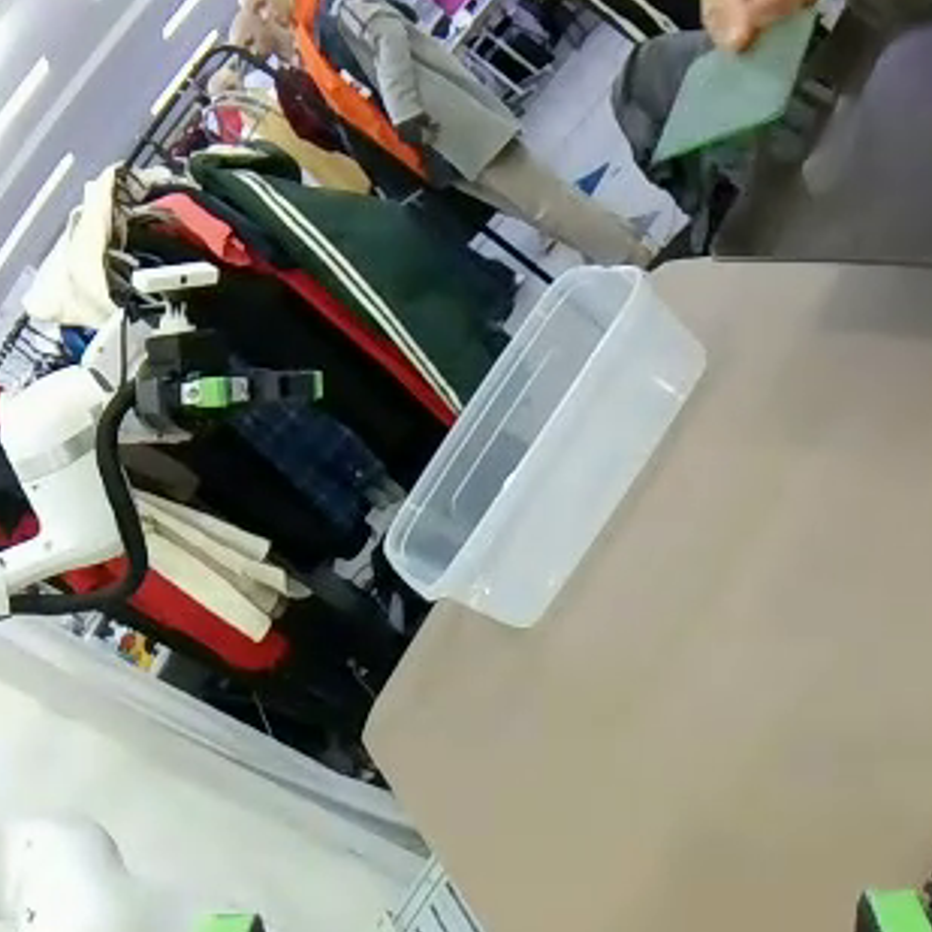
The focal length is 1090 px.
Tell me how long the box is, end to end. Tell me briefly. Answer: At its longest, the box measures roughly 11.7 in.
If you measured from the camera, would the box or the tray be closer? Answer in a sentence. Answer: In the comparison between the box and the tray, the closer to the camera is the tray.
